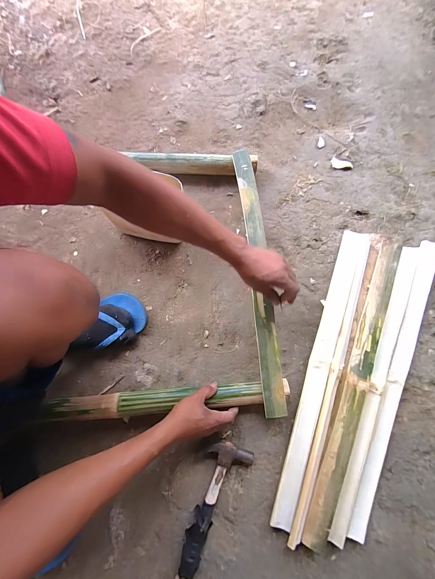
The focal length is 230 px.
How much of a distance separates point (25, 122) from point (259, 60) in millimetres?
828

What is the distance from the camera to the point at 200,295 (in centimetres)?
57.4

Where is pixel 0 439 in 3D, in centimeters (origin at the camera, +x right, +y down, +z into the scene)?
(-46.9, 32.6, 50.3)

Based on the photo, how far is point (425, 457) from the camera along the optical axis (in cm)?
47.4

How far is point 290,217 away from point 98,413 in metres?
0.62

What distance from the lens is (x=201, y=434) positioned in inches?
16.59

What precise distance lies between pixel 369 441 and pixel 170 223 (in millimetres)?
549

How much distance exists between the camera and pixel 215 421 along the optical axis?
0.43 meters

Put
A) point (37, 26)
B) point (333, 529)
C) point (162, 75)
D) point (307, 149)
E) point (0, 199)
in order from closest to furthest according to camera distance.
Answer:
point (0, 199) < point (333, 529) < point (307, 149) < point (162, 75) < point (37, 26)

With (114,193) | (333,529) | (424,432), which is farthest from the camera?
(424,432)

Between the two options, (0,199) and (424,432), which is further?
(424,432)

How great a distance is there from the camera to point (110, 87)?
28.91 inches

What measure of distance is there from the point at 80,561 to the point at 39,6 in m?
1.71

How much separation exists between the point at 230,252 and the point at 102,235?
40.3cm

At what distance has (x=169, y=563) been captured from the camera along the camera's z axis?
0.45 m

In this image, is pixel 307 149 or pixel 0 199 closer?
pixel 0 199

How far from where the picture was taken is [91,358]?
54.8 centimetres

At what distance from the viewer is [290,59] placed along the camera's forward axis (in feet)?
2.36

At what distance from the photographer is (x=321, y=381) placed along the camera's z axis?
0.46 m

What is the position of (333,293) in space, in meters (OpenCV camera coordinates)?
(0.256, 0.008, 0.513)

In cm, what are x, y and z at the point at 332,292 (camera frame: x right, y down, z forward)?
(25.4, 0.6, 51.5)

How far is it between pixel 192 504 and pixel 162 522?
71 millimetres

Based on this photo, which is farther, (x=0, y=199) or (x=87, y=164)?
(x=87, y=164)
